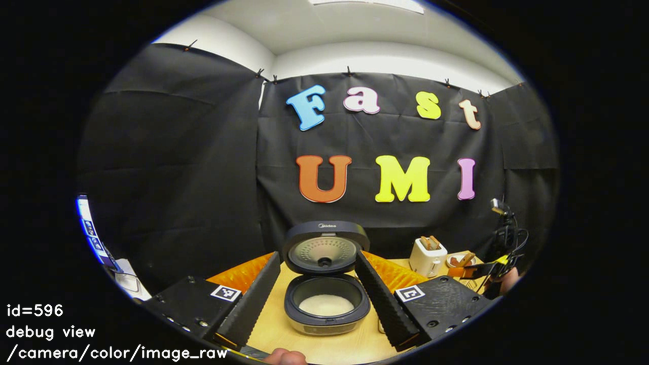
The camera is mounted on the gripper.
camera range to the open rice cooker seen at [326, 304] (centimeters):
37.0
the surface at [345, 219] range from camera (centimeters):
87.6
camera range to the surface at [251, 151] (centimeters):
85.9
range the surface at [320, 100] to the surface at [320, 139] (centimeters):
29.7
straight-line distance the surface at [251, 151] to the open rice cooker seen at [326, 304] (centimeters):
90.8
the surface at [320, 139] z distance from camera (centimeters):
90.0
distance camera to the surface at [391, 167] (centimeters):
84.1
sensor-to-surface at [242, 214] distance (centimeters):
79.0
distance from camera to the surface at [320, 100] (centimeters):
89.0
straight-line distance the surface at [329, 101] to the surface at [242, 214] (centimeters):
91.0
